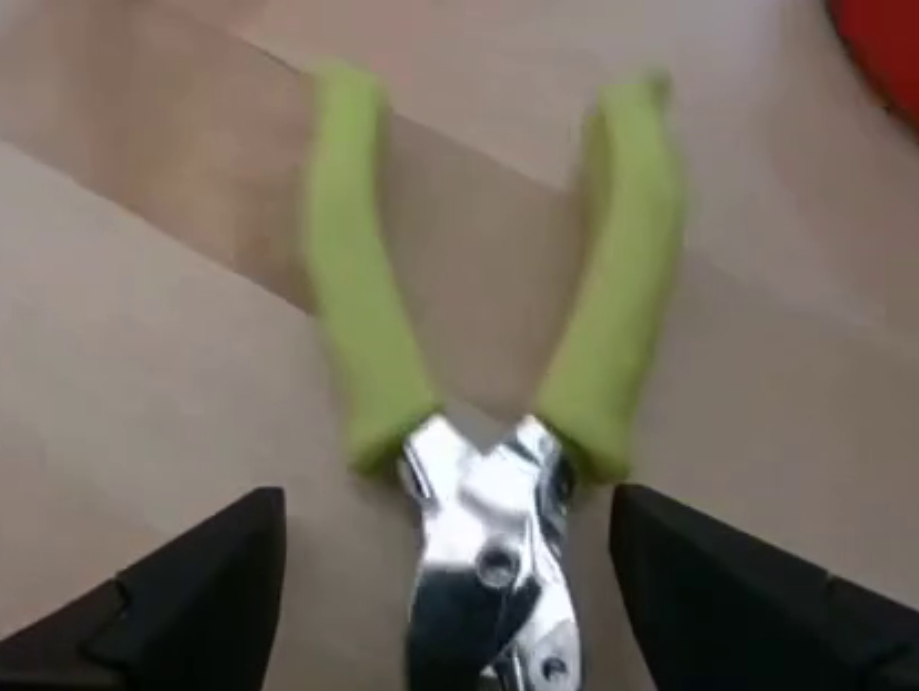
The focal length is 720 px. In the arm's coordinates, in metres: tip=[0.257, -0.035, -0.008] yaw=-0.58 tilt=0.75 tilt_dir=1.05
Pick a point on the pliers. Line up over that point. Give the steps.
Pliers: at (493, 625)
Going straight down, the gripper lands at: (459, 516)
Gap right in the picture ~ 0.004 m
Gap up in the picture ~ -0.017 m
Picture right, in the arm's axes = (cos(yaw), sin(yaw)) = (cos(-0.58), sin(-0.58)) = (0.836, -0.548)
Picture up, in the arm's axes = (-sin(yaw), cos(yaw)) = (0.548, 0.836)
Move = gap right * picture right + gap up * picture up = 0.004 * (0.836, -0.548) + (-0.017) * (0.548, 0.836) = (-0.006, -0.016) m
Target = tip + move = (0.257, -0.035) + (-0.006, -0.016) = (0.251, -0.051) m
Distance to move = sqrt((-0.006)**2 + (-0.016)**2) = 0.017 m
Lined up before moving (within 0.02 m)? 0.017 < 0.02, so yes
